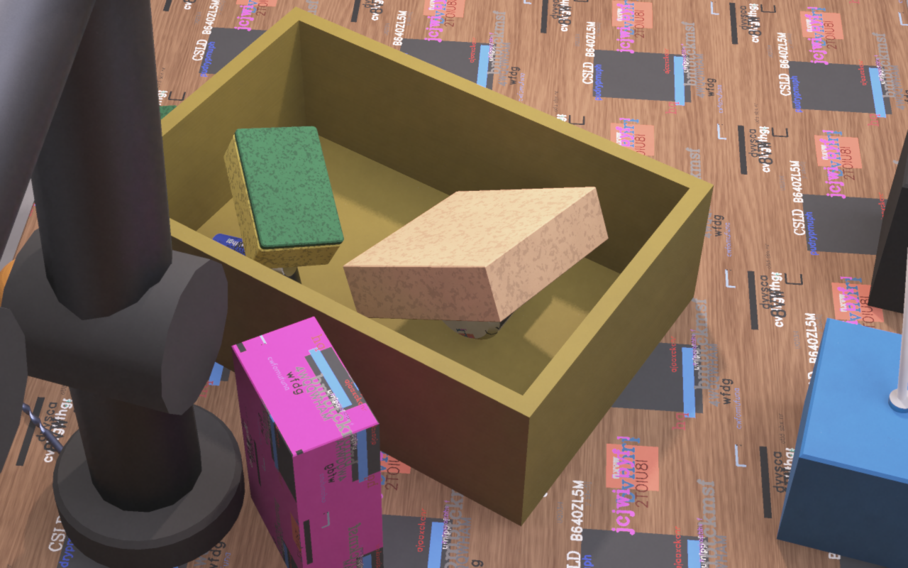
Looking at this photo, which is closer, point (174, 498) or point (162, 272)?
point (162, 272)

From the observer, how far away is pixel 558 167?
124.9 centimetres

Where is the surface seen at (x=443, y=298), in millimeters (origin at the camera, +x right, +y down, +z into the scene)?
(-7, 10, 1100)

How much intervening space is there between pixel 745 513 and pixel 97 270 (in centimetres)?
48.6

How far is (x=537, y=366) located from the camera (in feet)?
3.998

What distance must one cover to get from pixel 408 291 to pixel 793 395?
0.307 meters

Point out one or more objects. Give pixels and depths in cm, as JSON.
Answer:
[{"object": "box", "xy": [477, 255], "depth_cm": 108.9}]

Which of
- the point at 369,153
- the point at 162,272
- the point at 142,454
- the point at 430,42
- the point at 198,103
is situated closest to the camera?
the point at 162,272

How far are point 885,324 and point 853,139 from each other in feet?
0.706

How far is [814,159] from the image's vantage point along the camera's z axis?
138.6 cm

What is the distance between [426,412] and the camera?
110.0cm

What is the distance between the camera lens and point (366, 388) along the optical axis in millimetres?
1124

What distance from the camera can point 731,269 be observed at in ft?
4.249

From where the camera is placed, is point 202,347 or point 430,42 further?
point 430,42

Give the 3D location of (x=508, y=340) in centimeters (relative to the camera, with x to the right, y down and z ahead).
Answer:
(4.1, 4.3, 123.6)

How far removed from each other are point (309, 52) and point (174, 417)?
1.335ft

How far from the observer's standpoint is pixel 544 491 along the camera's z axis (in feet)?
3.730

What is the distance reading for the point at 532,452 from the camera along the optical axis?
1073mm
